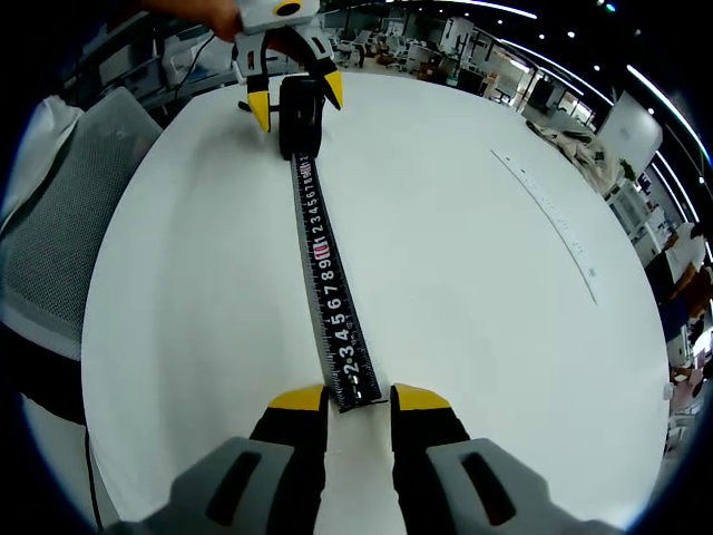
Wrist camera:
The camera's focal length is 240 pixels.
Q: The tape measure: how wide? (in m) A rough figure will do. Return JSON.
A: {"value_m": 0.03}
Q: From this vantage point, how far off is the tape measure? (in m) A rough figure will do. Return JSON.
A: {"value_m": 0.12}
